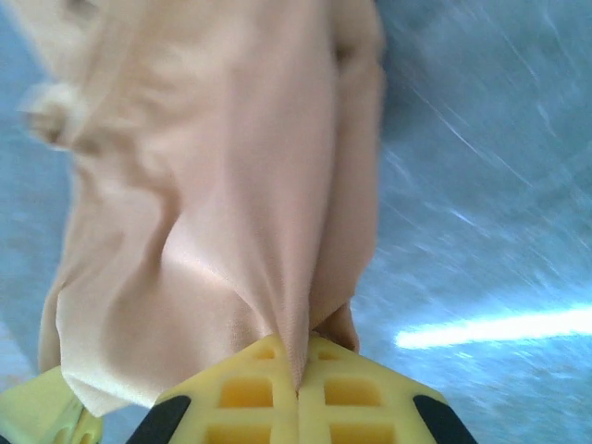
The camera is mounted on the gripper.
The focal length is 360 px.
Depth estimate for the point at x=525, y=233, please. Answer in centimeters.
The camera sees the point at x=525, y=233 at a depth of 12.7 cm.
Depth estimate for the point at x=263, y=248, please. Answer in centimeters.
The camera sees the point at x=263, y=248 at a depth of 10.0 cm.
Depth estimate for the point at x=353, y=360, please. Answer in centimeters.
The camera sees the point at x=353, y=360 at a depth of 7.6 cm.
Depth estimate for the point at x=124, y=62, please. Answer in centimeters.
The camera sees the point at x=124, y=62 at a depth of 20.2 cm.
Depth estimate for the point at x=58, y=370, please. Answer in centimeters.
The camera sees the point at x=58, y=370 at a depth of 17.7 cm.
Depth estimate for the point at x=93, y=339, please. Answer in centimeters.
The camera sees the point at x=93, y=339 at a depth of 15.9 cm.
